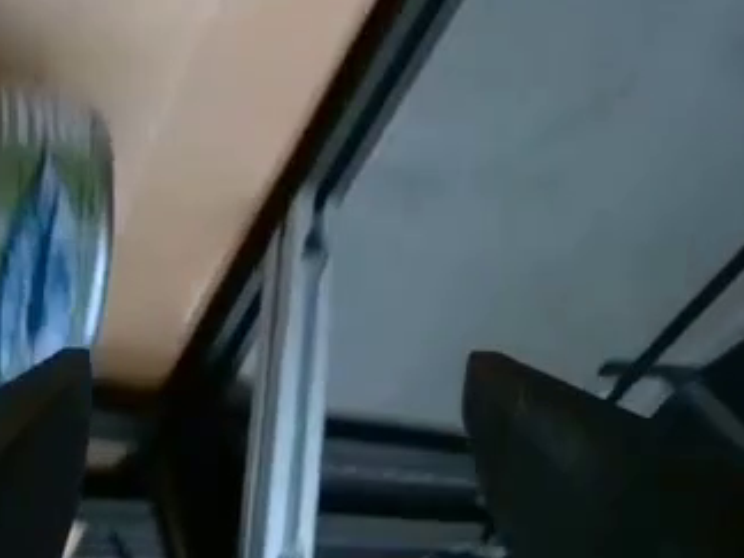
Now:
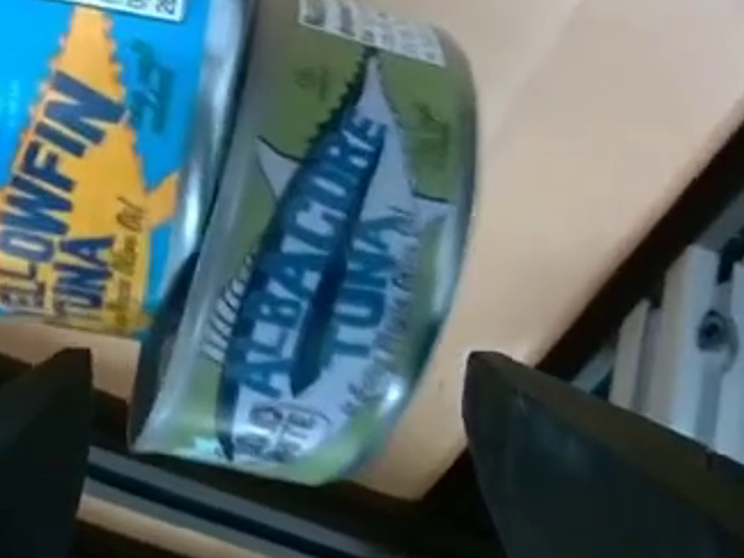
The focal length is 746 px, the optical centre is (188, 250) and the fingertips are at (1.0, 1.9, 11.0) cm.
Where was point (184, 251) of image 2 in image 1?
out of view
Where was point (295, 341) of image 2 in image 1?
[25, 315]
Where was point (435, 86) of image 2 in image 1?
[86, 156]
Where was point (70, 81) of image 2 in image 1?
out of view
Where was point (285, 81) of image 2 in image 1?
out of view
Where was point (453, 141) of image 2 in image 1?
[97, 186]
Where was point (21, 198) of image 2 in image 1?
out of view
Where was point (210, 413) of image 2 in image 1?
out of view
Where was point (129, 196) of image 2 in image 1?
out of view
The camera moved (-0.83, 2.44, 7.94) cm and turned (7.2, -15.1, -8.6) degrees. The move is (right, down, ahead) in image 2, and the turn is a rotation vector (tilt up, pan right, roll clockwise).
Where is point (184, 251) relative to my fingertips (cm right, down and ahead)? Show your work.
In image 1: out of view, so can't triangulate
Estimated depth: about 10.1 cm
Right of the camera = (x - centre x) * depth / focal length = (184 - 188) * 10.1 / 746 = -0.1 cm
Down from the camera = (y - centre y) * depth / focal length = (251 - 250) * 10.1 / 746 = 0.0 cm
Offset = (right, down, depth) - fingertips = (-0.1, 0.0, 10.1) - (1.0, 1.9, 11.0) = (-1.1, -1.9, -0.9) cm
If I closed now, would that point be between the fingertips? no
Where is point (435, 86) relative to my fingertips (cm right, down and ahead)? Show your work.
In image 1: (86, 156)
Lens distortion: small
With the camera's turn undone = (86, 156) rotated by (-7.2, 15.1, 8.6) degrees = (291, 251)
Disparity in y = 251 - 86 = 165 px
Pixels from centre = 251 - 250 = 1 px
Depth = (focal length * move down - pixels from centre * move ahead) / disparity = (746 * 2.44 - 1 * 7.94) / 165 = (1820.24 - 7.94) / 165 = 1812.3 / 165 = 11.0 cm
Right of the camera = (x - centre x) * depth / focal length = (435 - 188) * 11.0 / 746 = 3.6 cm
Down from the camera = (y - centre y) * depth / focal length = (86 - 250) * 11.0 / 746 = -2.4 cm
Offset = (right, down, depth) - fingertips = (3.6, -2.4, 11.0) - (1.0, 1.9, 11.0) = (2.6, -4.3, 0.0) cm
If I closed now, would that point be between the fingertips? no
